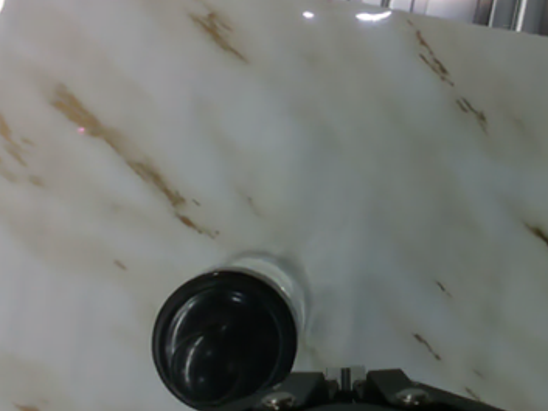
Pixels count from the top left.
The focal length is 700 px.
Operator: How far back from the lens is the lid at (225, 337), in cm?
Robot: About 30.6cm from the camera.
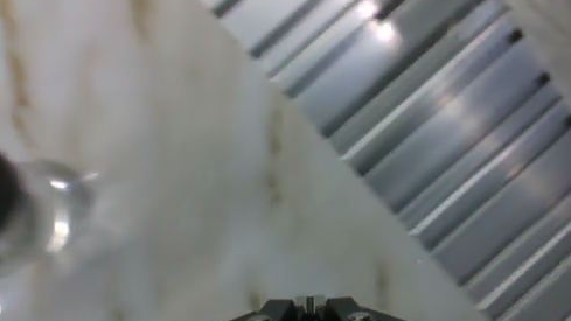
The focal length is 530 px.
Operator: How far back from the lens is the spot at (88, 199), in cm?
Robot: About 38.2cm from the camera.
